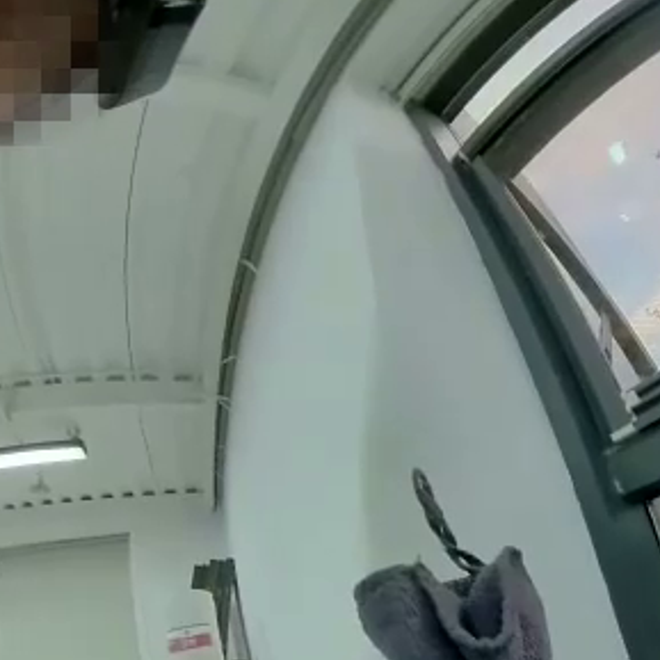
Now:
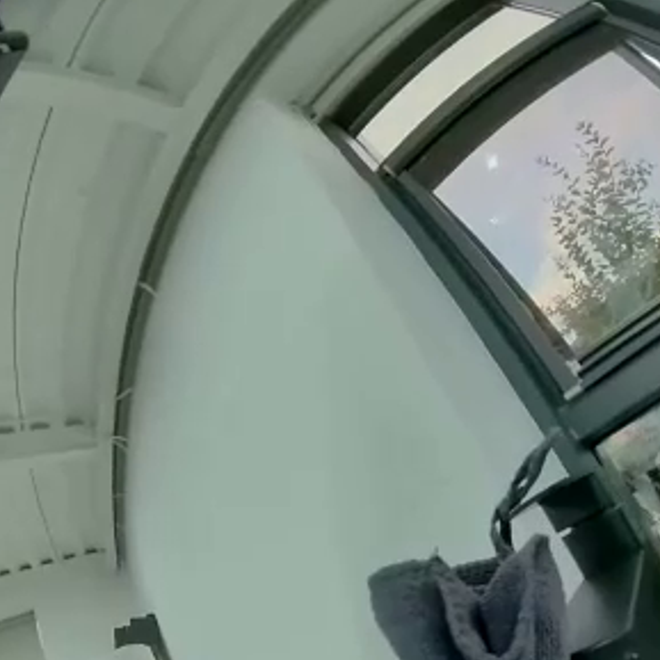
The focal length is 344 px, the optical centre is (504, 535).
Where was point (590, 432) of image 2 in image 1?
[645, 484]
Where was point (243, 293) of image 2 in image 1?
[304, 285]
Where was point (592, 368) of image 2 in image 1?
[657, 402]
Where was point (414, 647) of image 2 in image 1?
on the gripper
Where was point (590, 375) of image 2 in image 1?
[652, 411]
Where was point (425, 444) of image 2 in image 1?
[391, 493]
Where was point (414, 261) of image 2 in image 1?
[461, 257]
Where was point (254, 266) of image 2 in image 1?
[313, 258]
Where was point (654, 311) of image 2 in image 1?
out of view
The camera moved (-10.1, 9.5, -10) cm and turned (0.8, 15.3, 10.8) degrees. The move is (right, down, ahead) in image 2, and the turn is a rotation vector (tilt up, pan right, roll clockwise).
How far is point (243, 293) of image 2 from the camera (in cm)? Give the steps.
Match in image 1: (304, 285)
Lens distortion: too large to triangulate
Depth ≈ 55.2 cm
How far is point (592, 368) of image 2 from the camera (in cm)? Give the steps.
Match in image 1: (657, 402)
Lens distortion: too large to triangulate
Depth ≈ 53.3 cm
